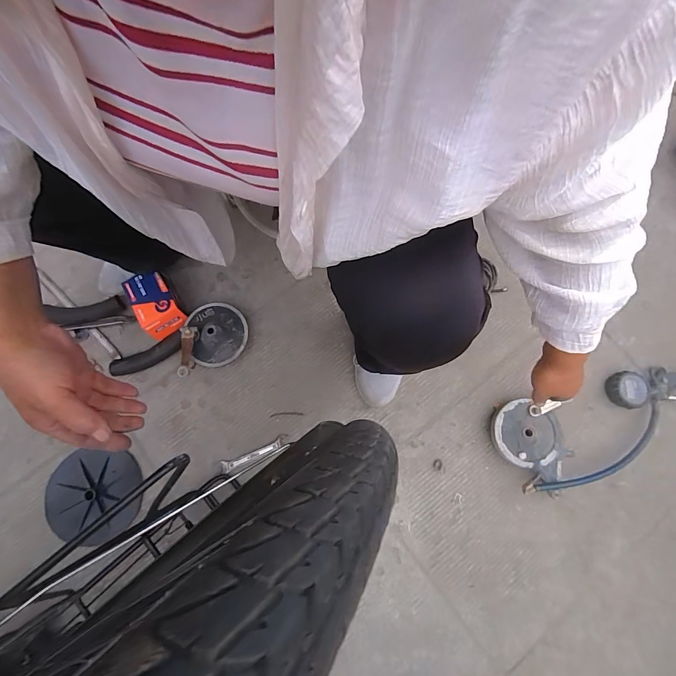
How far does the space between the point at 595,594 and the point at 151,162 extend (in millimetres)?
932

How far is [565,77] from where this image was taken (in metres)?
0.174

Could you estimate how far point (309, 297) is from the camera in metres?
0.762

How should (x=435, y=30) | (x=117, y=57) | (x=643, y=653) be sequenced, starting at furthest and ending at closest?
(x=643, y=653) > (x=117, y=57) > (x=435, y=30)

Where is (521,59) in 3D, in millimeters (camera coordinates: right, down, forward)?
(85, -129, 167)

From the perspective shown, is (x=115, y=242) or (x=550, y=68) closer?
(x=550, y=68)

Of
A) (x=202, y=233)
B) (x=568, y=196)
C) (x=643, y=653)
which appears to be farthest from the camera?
(x=643, y=653)

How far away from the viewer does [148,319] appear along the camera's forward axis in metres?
0.696

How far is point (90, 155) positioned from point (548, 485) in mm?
787

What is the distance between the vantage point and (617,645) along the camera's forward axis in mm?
641

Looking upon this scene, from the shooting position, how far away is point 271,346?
0.752 metres

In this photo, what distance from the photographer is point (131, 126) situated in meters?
0.249

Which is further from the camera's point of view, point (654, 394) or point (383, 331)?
point (654, 394)

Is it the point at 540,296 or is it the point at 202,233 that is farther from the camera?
the point at 202,233

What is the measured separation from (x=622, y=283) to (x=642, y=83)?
0.781ft

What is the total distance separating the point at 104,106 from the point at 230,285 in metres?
0.562

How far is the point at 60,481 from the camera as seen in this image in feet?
2.212

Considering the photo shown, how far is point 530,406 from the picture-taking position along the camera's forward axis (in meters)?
0.688

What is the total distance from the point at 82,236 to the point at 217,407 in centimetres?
40.7

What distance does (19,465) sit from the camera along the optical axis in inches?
26.82

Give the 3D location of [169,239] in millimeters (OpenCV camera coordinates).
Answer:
(-202, -118, 434)

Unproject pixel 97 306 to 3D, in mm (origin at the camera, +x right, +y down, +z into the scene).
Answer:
(-487, -64, 731)

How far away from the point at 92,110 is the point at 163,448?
62.0 cm
